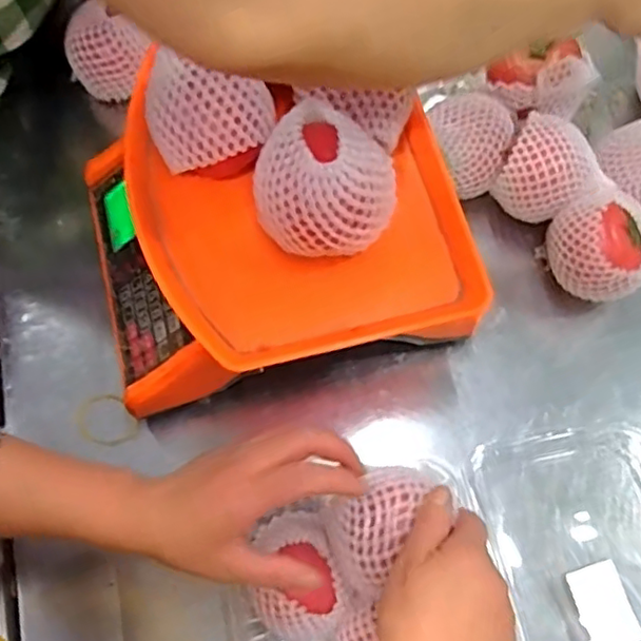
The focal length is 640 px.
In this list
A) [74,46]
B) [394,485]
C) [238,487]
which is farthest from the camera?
[74,46]

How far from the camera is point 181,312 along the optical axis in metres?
0.44

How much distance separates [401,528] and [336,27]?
274 mm

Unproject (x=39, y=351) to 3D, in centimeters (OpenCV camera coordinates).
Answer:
(-24.4, 3.0, 55.7)

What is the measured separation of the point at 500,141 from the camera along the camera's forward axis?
56.7 centimetres

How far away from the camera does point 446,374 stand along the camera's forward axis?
0.54 metres

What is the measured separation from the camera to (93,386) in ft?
1.78

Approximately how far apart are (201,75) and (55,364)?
0.894ft

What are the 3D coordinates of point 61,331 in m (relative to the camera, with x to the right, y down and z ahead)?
(-0.228, 0.013, 0.566)

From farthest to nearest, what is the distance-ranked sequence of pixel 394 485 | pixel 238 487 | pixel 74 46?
pixel 74 46 → pixel 394 485 → pixel 238 487

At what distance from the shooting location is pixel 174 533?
360 mm

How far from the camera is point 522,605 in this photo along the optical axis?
461 mm

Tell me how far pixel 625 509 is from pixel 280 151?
374 mm

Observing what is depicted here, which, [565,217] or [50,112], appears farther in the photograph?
[50,112]

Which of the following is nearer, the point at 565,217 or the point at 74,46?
the point at 565,217

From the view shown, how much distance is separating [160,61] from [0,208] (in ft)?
0.91

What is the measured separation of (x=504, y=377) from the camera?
0.54 metres

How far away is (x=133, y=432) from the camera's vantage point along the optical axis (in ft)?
1.72

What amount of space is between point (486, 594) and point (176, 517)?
18.5cm

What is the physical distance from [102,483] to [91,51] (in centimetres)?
43.2

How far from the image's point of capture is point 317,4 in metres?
0.30

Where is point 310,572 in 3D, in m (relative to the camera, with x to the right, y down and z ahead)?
(-0.006, 0.149, 0.359)
